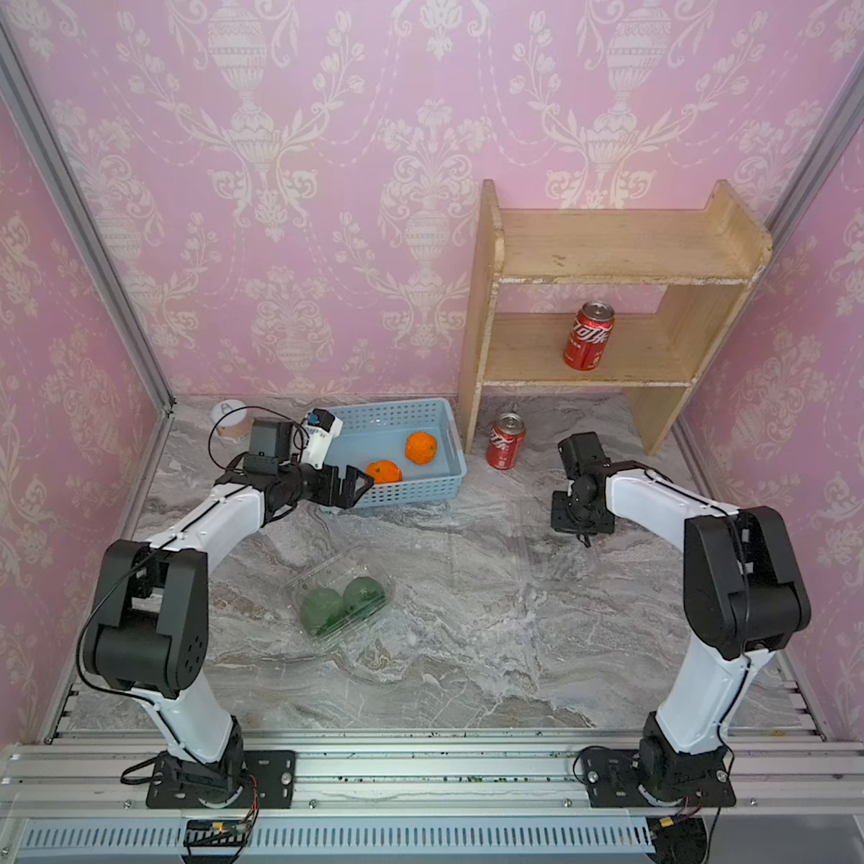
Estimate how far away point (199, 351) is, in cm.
116.6
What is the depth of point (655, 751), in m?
0.665
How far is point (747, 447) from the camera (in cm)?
103.9
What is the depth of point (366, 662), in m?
0.862
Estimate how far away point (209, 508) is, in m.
0.608
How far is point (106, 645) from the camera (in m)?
0.481
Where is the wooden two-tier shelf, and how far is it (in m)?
(659, 358), 0.998 m
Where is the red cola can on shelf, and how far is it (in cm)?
(585, 351), 95.0 cm
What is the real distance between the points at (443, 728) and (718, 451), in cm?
80.8
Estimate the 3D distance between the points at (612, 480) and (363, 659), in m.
0.476
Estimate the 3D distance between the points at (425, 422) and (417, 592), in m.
0.376
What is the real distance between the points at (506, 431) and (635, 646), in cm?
42.7
